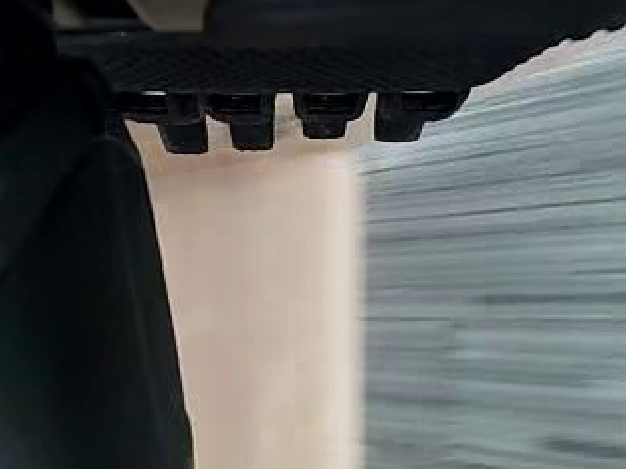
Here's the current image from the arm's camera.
Operator: Not the pixel distance, the real one: how far is the point at [383, 48] from the point at [191, 97]?
A. 2.7 in B. 1.7 in
Robot: B
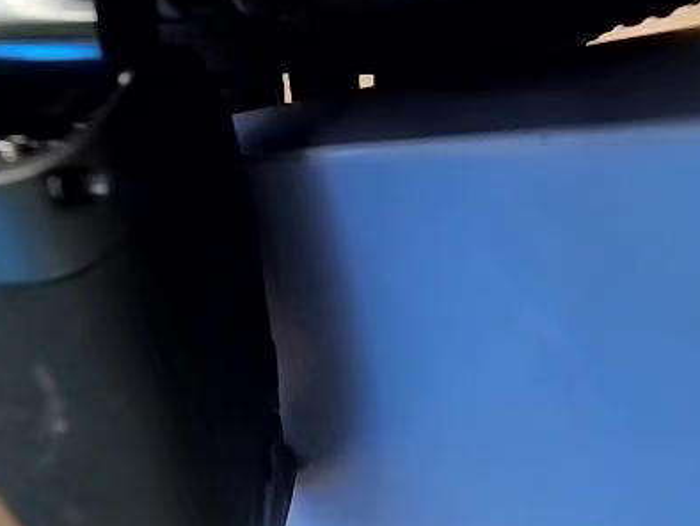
Operator: Not the pixel distance, the real one: how far is the point at [286, 68] from the point at [263, 180]?
A. 0.9 in B. 0.5 in
Robot: A
